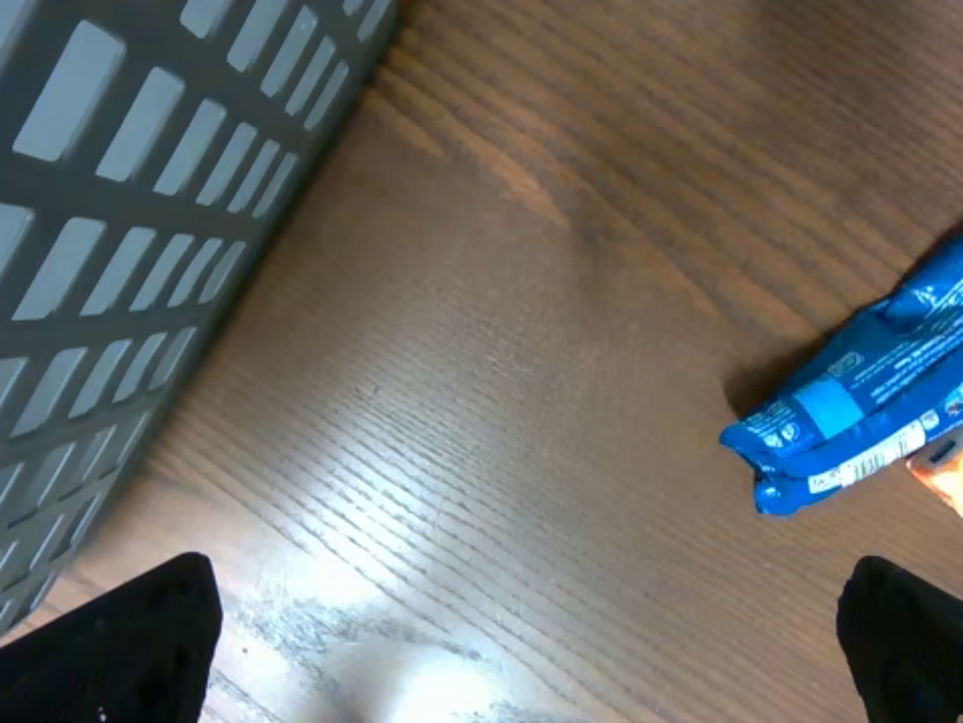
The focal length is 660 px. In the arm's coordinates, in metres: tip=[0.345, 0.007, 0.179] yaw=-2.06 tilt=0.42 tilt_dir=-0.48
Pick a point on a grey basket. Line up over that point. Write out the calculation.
Grey basket: pixel (105, 127)
Where the gripper would land: (523, 421)
Error right in the picture ≈ -0.085 m
Error up in the picture ≈ 0.079 m
Picture right, in the arm's axes = (cos(yaw), sin(yaw)) = (cos(-2.06), sin(-2.06)) = (-0.470, -0.883)
Picture up, in the arm's axes = (-sin(yaw), cos(yaw)) = (0.883, -0.470)
Move = error right × picture right + error up × picture up = -0.085 × (-0.470, -0.883) + 0.079 × (0.883, -0.470) = (0.110, 0.038) m
New position = tip + move = (0.345, 0.007) + (0.110, 0.038) = (0.455, 0.045) m
Length of the move = √(0.110² + 0.038²) = 0.116 m
Lined up to begin with (within 0.02 m)? 0.116 ≥ 0.02, so no
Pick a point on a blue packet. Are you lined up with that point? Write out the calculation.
Blue packet: pixel (951, 341)
Where the gripper would land: (523, 421)
Error right in the picture ≈ 0.169 m
Error up in the picture ≈ 0.037 m
Picture right, in the arm's axes = (cos(yaw), sin(yaw)) = (cos(-2.06), sin(-2.06)) = (-0.470, -0.883)
Picture up, in the arm's axes = (-sin(yaw), cos(yaw)) = (0.883, -0.470)
Move = error right × picture right + error up × picture up = 0.169 × (-0.470, -0.883) + 0.037 × (0.883, -0.470) = (-0.047, -0.167) m
New position = tip + move = (0.345, 0.007) + (-0.047, -0.167) = (0.298, -0.160) m
Length of the move = √((-0.047)² + (-0.167)²) = 0.173 m
Lined up (within 0.02 m)? 0.173 ≥ 0.02, so no
